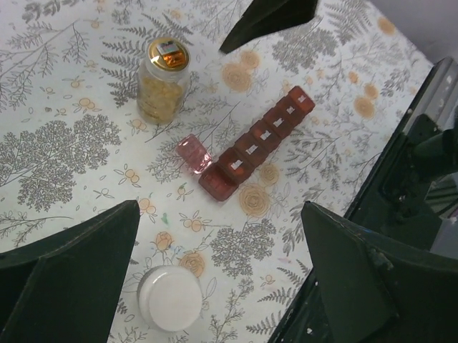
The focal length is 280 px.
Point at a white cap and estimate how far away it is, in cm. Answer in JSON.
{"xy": [169, 291], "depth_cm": 20.0}
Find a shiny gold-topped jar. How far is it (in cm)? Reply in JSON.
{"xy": [162, 71], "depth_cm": 24.4}
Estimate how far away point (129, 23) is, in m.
0.357
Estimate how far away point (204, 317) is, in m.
0.283
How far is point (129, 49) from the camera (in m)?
0.346
